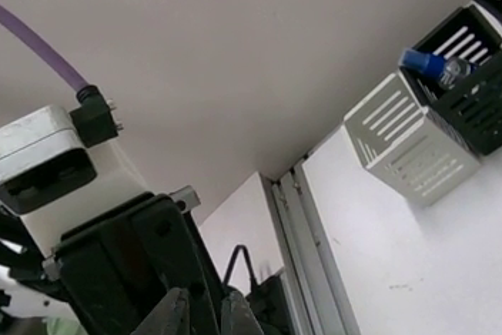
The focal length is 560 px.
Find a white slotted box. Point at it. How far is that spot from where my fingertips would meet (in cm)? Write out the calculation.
Where the fingertips would meet: at (205, 301), depth ~ 14.9 cm
White slotted box: at (407, 147), depth ~ 52.9 cm
Ahead = object depth - fingertip depth = 52.9 - 14.9 = 38.0 cm
Right of the fingertips ~ 17.6 cm
Down from the fingertips ~ -9.7 cm
Straight-line distance = sqrt(ahead**2 + right**2 + down**2) = sqrt(38.0**2 + 17.6**2 + (-9.7)**2) = 43.0 cm
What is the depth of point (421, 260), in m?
0.580
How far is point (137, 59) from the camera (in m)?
0.699
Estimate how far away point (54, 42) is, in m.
0.665
